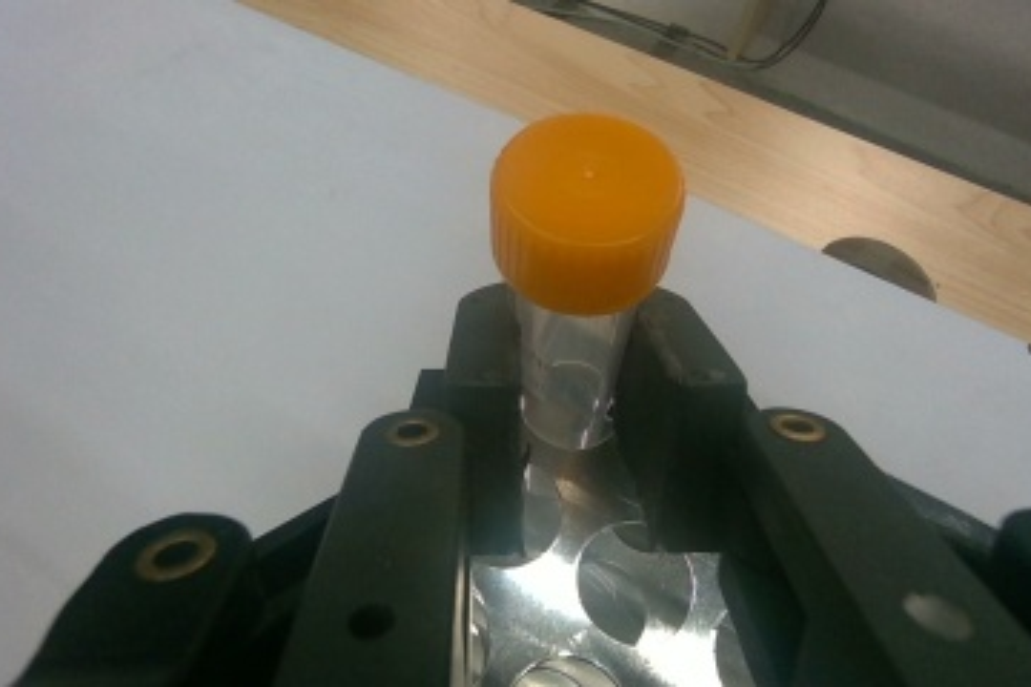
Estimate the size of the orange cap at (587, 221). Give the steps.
Actual span ≈ 2.0 cm
Edges: (587, 115), (587, 313)
Apparent span = 313 − 115 = 198 px
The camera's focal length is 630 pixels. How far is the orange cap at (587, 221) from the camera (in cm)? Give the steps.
Depth = focal length × actual span ÷ apparent span = 630 × 2.0 ÷ 198 = 6.4 cm
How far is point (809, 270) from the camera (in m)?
0.231
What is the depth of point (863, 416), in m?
0.202
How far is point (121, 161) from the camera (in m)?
0.232
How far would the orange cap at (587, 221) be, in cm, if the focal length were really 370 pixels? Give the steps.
Depth = focal length × actual span ÷ apparent span = 370 × 2.0 ÷ 198 = 3.7 cm
